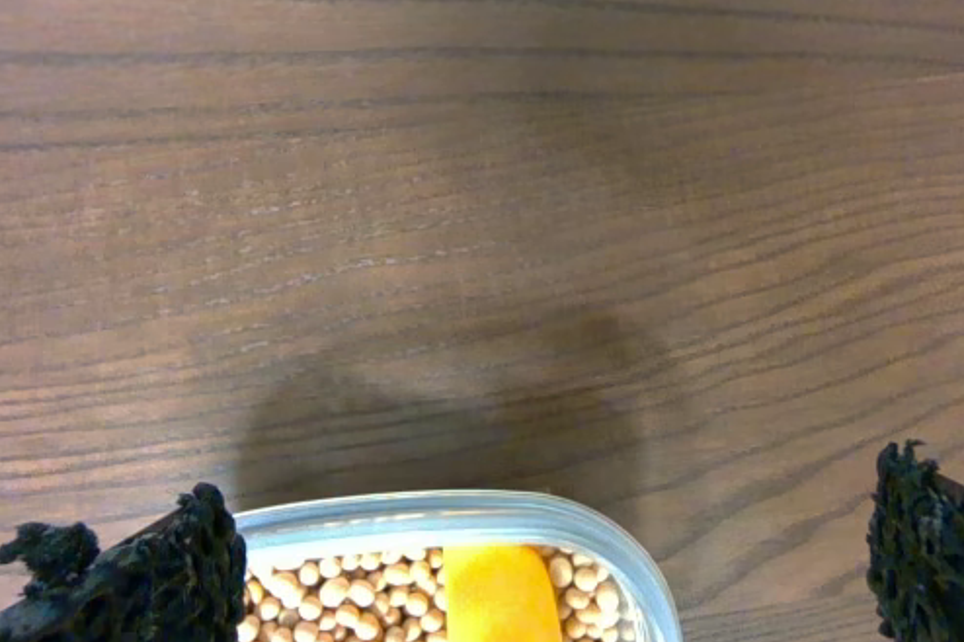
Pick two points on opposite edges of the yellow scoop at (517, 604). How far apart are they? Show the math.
Actual span ≈ 2.9 cm
Opposite edges: (449, 604), (555, 604)
Span in pixels = 555 - 449 = 106 px
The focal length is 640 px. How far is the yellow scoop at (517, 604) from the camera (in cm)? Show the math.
Depth = focal length * actual span / span in pixels = 640 * 2.9 / 106 = 17.5 cm
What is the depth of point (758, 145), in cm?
24.1
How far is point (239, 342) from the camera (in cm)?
22.9
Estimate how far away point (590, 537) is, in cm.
16.5
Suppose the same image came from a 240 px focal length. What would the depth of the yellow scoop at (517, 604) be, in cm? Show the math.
Depth = focal length * actual span / span in pixels = 240 * 2.9 / 106 = 6.6 cm
